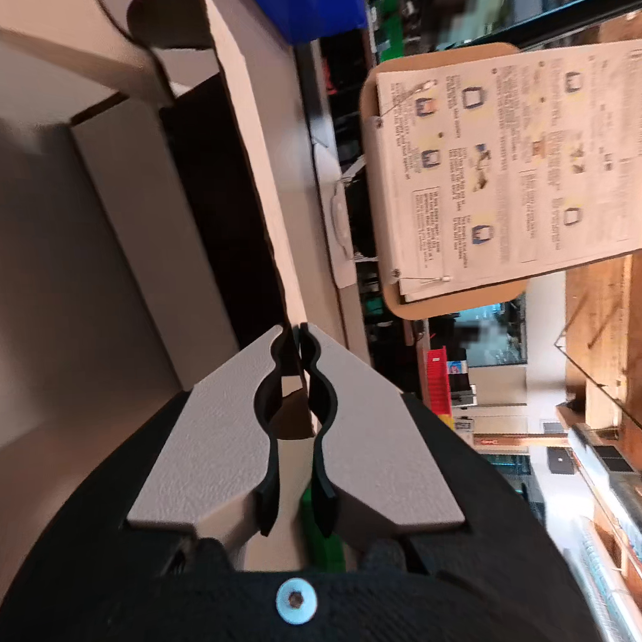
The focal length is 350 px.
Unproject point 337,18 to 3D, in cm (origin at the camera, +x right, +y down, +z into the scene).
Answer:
(1.5, -36.4, 47.4)

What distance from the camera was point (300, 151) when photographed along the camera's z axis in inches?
20.08

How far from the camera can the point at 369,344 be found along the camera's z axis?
2271mm

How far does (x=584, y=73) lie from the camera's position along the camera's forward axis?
55.5 cm

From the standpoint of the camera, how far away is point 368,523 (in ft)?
0.208

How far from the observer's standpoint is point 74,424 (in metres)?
0.145

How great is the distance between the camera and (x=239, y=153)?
0.152m

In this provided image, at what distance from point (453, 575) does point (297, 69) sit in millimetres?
642

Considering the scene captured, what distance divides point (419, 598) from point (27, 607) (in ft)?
0.190

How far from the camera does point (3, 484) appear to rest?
0.379ft

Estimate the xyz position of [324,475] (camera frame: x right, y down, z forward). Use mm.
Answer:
(0, 32, 69)

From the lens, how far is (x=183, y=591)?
0.045 m

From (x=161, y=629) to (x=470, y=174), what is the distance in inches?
23.21

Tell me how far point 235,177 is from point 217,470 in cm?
12.8

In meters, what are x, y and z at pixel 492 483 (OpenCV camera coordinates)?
(0.034, 0.033, 0.071)

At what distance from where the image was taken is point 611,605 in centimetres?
481.4
